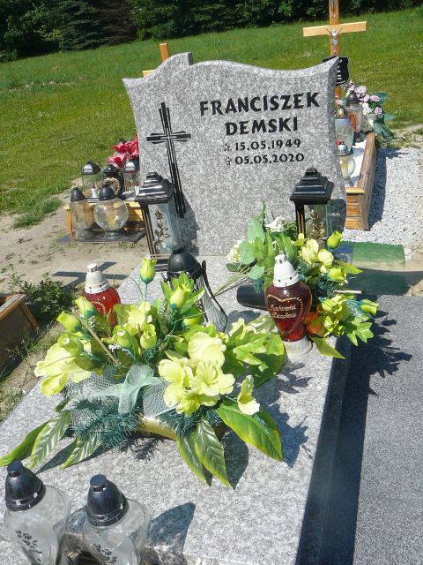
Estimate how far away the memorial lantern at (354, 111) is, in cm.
450.0
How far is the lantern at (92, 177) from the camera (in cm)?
361.0
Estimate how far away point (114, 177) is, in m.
3.463
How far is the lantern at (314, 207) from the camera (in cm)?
206.4
